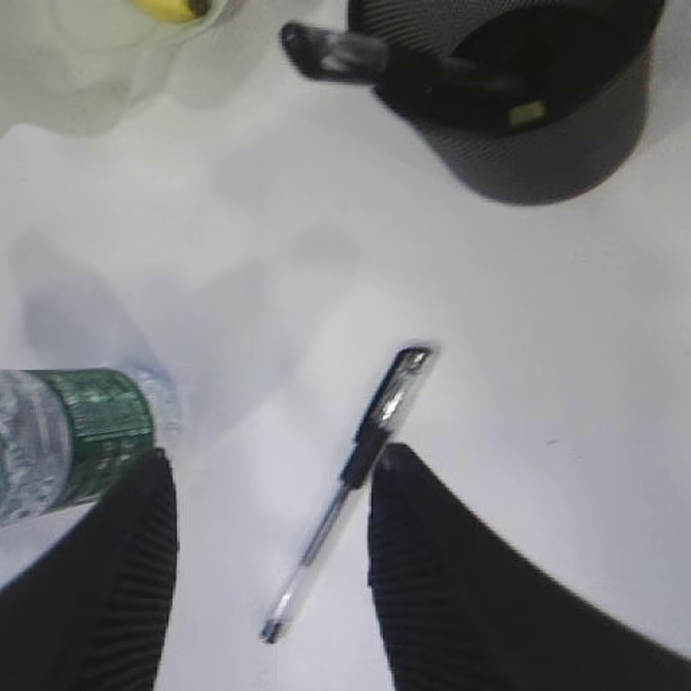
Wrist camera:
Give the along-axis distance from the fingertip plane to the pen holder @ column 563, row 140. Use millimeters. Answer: 103
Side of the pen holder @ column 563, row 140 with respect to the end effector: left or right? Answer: right
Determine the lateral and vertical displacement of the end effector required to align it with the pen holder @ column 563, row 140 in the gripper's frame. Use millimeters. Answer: right 86 / up 36
